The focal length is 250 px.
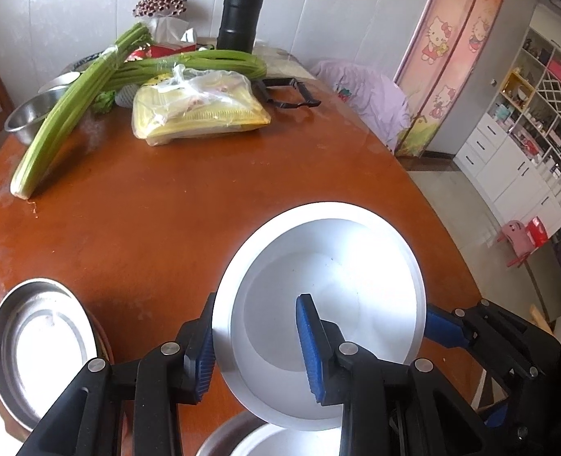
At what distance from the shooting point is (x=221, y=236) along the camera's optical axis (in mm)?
273

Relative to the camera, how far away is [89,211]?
0.245 m

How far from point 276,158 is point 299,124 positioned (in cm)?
13.5

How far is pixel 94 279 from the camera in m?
0.203

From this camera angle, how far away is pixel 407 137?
6.109ft

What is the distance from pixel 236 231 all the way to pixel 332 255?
15.4 cm

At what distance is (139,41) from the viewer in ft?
1.114

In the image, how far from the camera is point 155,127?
29.6cm

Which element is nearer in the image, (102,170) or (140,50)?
(102,170)

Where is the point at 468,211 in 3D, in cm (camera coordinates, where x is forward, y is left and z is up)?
(201.0, -188.7, 17.5)

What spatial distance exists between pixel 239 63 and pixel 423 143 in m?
2.146

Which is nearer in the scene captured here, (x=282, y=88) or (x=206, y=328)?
(x=206, y=328)

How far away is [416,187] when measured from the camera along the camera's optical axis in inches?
17.25

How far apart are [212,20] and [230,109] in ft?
2.630

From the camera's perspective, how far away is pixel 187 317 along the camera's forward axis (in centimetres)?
21.1

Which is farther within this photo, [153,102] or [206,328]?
[153,102]

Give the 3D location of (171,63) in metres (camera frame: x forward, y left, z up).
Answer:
(0.384, 0.207, 0.326)

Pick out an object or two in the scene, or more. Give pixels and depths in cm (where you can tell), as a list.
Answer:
- steel plate (39, 347)
- white bowl (333, 282): 15.3 cm
- bench (154, 233): 25.3 cm
